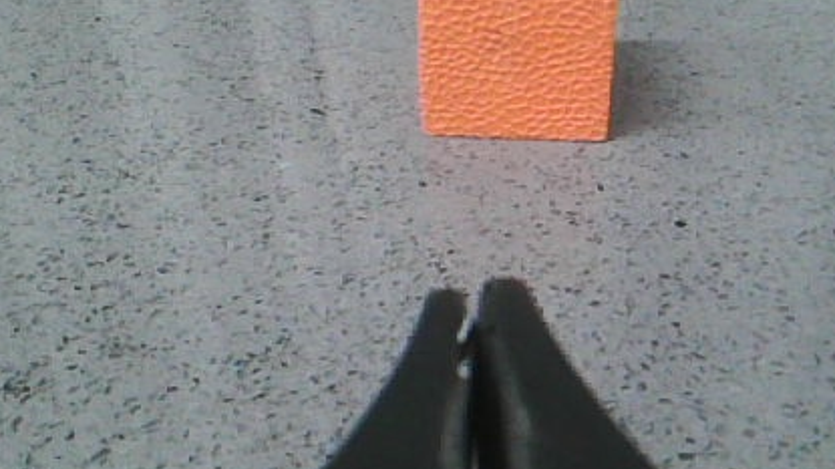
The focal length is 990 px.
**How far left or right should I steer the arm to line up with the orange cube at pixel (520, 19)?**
Roughly 1.0 cm right for the orange cube at pixel (520, 19).

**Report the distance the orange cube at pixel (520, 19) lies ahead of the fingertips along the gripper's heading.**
18.8 cm from the fingertips.

